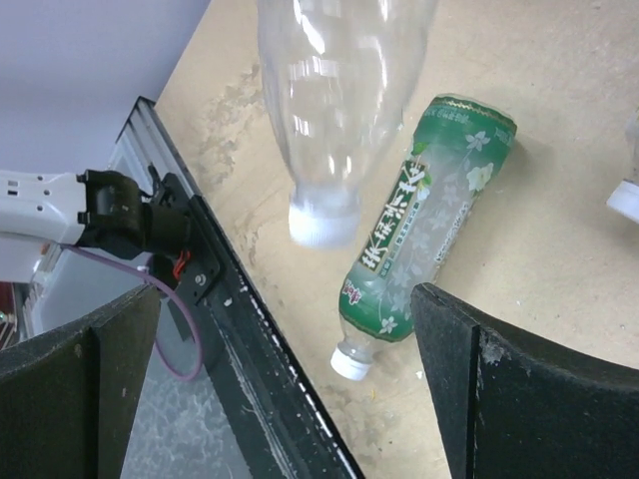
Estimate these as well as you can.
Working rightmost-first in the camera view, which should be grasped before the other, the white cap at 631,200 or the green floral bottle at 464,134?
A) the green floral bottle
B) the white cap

B) the white cap

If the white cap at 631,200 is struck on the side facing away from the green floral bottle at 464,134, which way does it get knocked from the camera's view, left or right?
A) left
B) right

A) left

